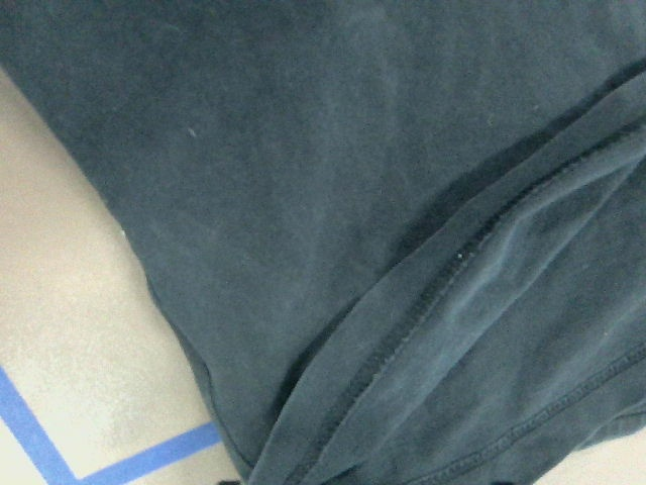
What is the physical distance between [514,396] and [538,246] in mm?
65

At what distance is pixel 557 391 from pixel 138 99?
0.630 feet

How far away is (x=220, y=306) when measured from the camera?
0.157m

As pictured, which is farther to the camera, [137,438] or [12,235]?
[137,438]

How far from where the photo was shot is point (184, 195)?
0.146m

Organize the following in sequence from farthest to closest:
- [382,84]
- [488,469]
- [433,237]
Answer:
1. [488,469]
2. [433,237]
3. [382,84]

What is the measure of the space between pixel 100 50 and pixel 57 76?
0.048 ft

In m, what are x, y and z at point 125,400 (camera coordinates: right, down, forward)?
(-0.074, 0.060, 0.174)

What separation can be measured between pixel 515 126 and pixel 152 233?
0.129m

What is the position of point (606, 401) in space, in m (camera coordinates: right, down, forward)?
(0.119, 0.068, 0.197)

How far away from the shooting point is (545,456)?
194 millimetres

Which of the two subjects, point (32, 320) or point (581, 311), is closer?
point (32, 320)

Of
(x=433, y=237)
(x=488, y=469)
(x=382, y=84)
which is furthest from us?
(x=488, y=469)

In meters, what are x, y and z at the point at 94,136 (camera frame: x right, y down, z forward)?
(-0.069, -0.031, 0.140)

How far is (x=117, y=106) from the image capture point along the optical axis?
0.137 meters

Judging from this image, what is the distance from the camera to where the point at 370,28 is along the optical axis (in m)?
0.140

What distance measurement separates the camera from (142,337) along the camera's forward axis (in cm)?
17.0

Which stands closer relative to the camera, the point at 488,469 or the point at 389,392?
the point at 389,392

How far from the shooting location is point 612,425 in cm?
20.0

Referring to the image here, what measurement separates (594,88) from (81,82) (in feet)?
0.560

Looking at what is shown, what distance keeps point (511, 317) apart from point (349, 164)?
3.67 inches

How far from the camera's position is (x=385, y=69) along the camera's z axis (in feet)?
0.477

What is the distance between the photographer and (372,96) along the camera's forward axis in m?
0.146
